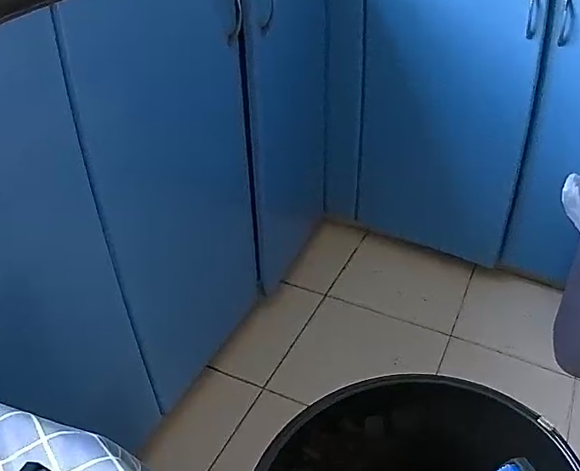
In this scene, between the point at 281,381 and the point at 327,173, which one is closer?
the point at 281,381

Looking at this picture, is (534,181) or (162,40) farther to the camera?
(534,181)

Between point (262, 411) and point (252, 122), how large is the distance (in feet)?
1.720

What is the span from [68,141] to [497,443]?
514 mm

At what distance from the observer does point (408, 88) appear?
1.091m

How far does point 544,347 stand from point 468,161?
44.5 centimetres

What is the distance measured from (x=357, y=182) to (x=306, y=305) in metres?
0.340

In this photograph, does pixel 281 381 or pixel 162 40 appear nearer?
pixel 162 40

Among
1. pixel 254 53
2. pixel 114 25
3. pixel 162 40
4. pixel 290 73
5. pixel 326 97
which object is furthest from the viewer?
pixel 326 97

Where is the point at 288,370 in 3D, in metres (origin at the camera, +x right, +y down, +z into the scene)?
(-0.002, 0.265, 1.015)

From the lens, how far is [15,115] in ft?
1.537

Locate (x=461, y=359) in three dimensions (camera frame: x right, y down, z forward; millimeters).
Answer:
(359, 248, 1033)

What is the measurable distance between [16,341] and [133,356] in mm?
243

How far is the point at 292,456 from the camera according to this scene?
0.303 m

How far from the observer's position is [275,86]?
0.941m

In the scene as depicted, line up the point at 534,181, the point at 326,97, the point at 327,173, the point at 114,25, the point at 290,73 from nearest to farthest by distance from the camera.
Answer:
the point at 114,25
the point at 290,73
the point at 534,181
the point at 326,97
the point at 327,173

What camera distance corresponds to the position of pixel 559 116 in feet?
3.152

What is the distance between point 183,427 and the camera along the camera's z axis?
0.903 metres

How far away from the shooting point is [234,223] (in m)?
0.944

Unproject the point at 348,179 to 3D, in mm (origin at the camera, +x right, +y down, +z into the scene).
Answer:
(143, -140, 1296)

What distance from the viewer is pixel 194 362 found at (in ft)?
3.067

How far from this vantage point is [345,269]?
4.152 ft

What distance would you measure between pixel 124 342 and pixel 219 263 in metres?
0.259
